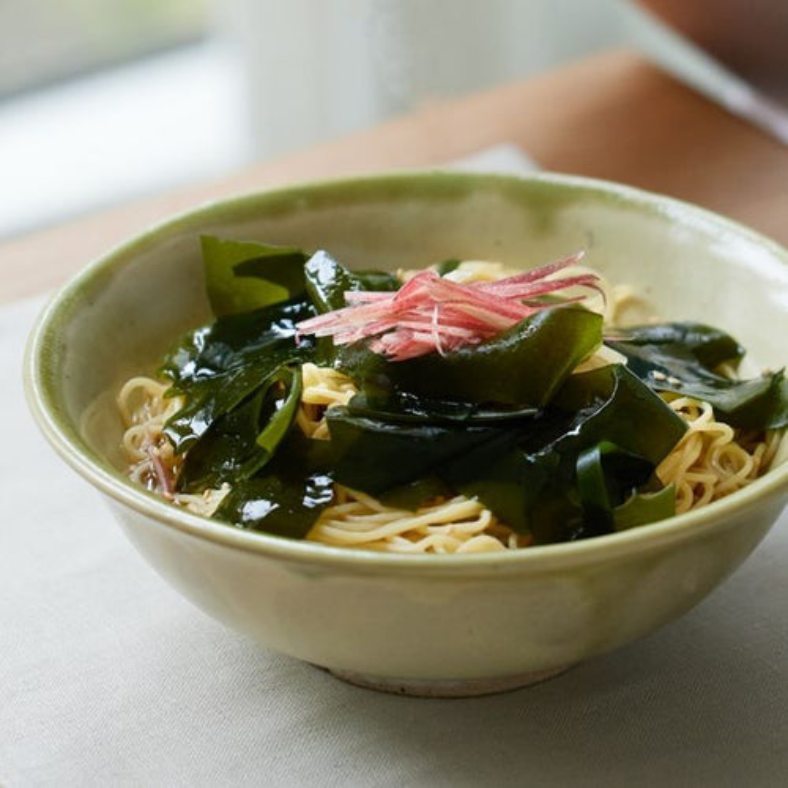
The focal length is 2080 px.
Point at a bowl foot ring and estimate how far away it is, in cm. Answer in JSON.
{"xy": [448, 684], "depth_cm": 51.3}
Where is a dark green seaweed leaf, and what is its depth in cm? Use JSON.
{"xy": [517, 454], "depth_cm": 51.0}
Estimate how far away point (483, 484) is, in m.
0.513
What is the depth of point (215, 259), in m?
0.600
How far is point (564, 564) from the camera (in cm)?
45.6
